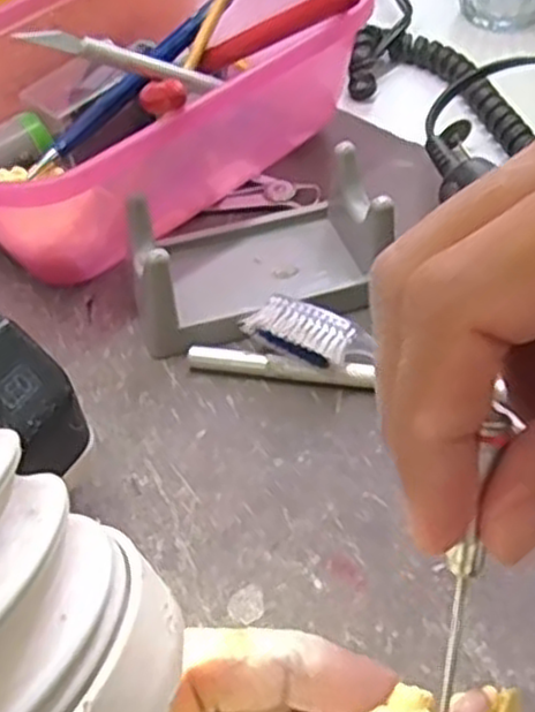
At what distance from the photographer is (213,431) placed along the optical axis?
0.280 m

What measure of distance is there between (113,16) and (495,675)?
1.120 ft

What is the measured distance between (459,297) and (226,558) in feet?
0.478

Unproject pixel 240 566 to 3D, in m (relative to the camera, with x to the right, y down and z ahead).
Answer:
(-0.008, 0.063, 0.247)

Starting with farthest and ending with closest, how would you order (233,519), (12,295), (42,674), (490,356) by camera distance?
(12,295) → (233,519) → (490,356) → (42,674)

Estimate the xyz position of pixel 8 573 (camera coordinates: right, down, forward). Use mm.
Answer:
(-35, 29, 108)

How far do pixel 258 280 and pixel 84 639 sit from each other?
222 millimetres

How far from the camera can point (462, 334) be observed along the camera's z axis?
12.8cm

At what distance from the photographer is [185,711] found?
0.146m

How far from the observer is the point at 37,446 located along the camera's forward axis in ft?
0.720

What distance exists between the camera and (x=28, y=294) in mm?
326

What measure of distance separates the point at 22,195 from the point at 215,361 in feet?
0.286

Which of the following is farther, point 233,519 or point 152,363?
point 152,363

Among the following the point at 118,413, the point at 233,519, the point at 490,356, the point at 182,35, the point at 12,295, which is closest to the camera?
the point at 490,356

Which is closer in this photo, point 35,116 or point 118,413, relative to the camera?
point 118,413

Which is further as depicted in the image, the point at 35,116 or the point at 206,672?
the point at 35,116

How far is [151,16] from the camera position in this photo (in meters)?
0.419

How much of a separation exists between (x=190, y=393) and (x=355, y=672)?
0.489ft

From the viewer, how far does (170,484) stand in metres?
0.266

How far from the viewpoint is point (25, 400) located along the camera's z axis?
8.60 inches

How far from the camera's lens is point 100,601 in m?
0.120

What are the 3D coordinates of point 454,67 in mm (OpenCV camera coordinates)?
(93, -144, 423)

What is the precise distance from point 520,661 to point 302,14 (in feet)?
0.821
